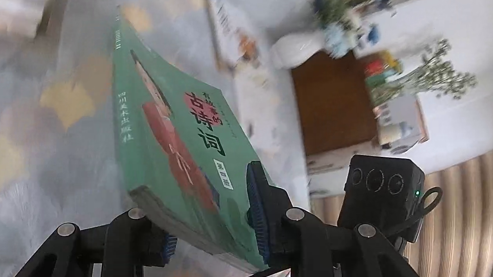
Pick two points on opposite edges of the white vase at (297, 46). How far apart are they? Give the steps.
Physical span ≈ 9.0 cm
Edges: (294, 32), (302, 63)
Span in pixels = √((302 - 294)² + (63 - 32)²) = 32 px
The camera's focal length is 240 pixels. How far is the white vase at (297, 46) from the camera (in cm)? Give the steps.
Depth = focal length × physical span / span in pixels = 240 × 9.0 / 32 = 67.5 cm
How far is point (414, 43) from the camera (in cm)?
74.8
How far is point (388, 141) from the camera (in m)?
0.807
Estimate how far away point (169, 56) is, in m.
0.321
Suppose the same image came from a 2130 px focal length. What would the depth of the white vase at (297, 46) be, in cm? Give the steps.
Depth = focal length × physical span / span in pixels = 2130 × 9.0 / 32 = 599.1 cm
